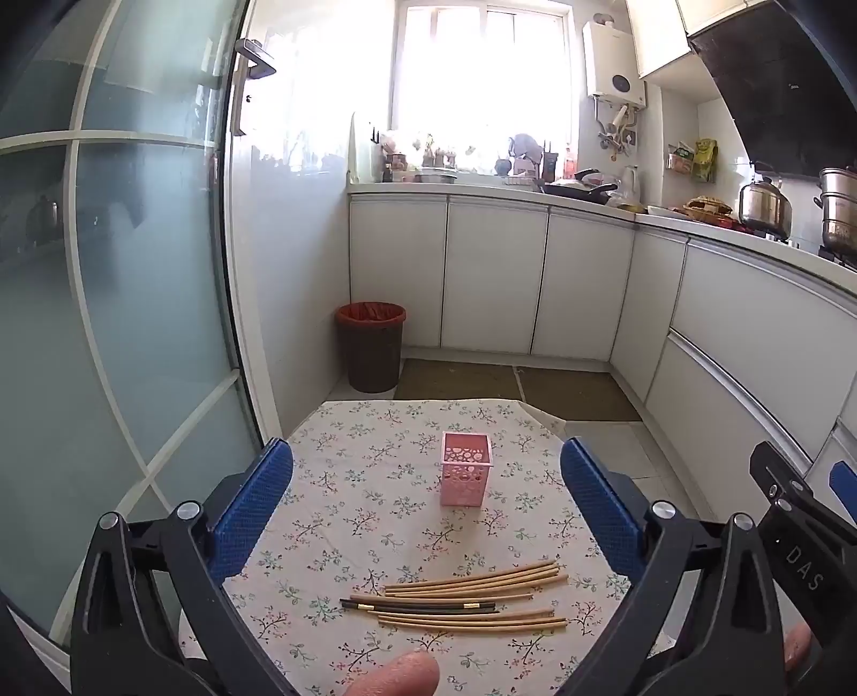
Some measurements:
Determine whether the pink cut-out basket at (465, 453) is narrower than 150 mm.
Yes.
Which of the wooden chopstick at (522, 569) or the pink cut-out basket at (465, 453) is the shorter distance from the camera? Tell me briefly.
It's the wooden chopstick.
